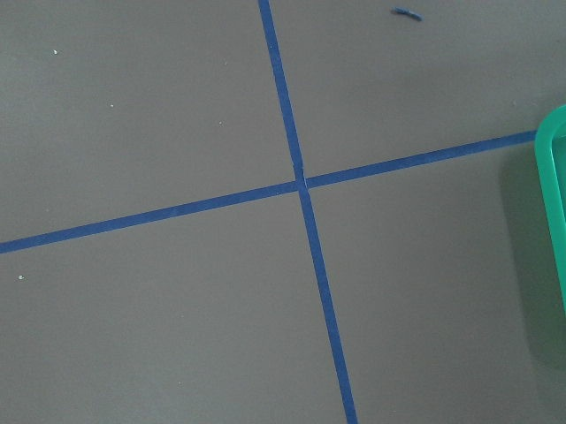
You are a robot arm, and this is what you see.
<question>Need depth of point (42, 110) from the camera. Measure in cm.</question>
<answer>39.6 cm</answer>
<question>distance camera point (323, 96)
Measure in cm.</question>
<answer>38.7 cm</answer>
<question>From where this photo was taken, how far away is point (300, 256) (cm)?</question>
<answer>39.0 cm</answer>
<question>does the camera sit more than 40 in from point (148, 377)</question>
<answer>nope</answer>
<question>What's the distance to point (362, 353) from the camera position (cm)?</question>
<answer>39.0 cm</answer>
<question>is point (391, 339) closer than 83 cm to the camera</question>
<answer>yep</answer>
